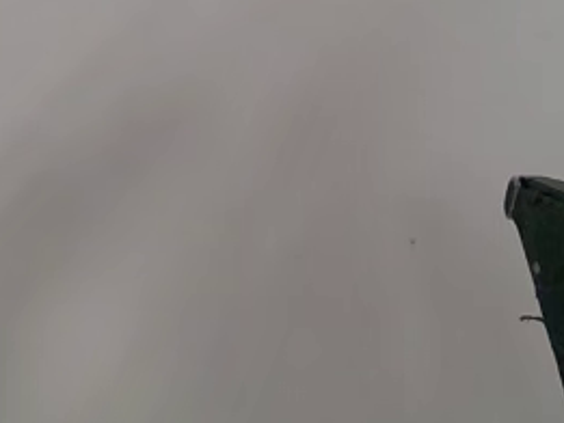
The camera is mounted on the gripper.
Between the spot at pixel (113, 374) and the spot at pixel (74, 87), what's closest to the camera? Answer in a sentence. Answer: The spot at pixel (113, 374) is in front.
Straight-line distance, the spot at pixel (227, 247) to the spot at pixel (210, 78)? (Unit: metres) Tell me briefly. Answer: 0.049m
Along the viewing direction, how far away is the spot at pixel (130, 238)? (Unit: metres) Tell me briefly. Answer: About 0.160m.
